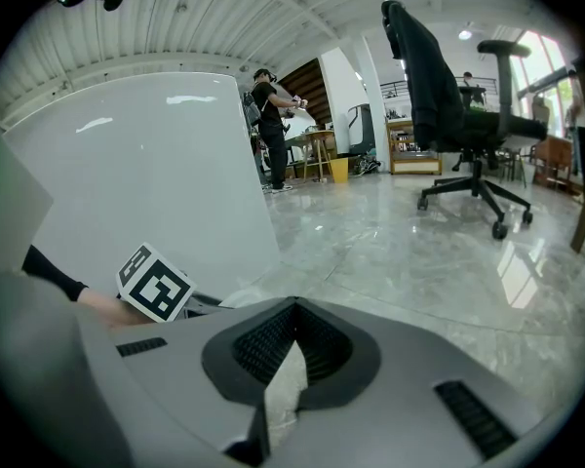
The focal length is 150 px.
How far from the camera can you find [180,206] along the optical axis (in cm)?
25.3

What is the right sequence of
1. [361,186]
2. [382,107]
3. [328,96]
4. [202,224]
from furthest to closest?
[328,96] → [382,107] → [361,186] → [202,224]

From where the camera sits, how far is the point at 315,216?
0.793 metres

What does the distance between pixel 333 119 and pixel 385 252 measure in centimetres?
316.1

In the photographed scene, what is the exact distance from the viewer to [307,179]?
8.391 ft

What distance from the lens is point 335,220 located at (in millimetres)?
684

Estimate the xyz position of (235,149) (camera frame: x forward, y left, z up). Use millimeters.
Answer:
(310, 137, 201)

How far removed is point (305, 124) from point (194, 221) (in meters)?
4.949

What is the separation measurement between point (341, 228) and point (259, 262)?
370 millimetres

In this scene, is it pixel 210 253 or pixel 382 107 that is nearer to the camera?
pixel 210 253

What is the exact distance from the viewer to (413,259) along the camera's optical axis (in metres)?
0.339

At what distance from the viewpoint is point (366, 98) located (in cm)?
301.6

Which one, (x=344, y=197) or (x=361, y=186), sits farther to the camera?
(x=361, y=186)

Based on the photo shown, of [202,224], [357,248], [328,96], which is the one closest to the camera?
[202,224]

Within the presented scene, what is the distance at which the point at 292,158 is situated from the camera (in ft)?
10.639

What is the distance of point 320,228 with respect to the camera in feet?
2.125

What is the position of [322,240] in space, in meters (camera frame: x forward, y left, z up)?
(0.552, -0.113, -0.024)

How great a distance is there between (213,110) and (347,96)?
3.908 meters

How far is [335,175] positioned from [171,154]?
5.614 feet

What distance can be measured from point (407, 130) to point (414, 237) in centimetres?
214.1

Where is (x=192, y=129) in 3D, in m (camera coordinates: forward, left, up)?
(0.230, 0.208, 0.215)

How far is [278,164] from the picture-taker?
1.701 metres

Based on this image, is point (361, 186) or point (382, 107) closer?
point (361, 186)
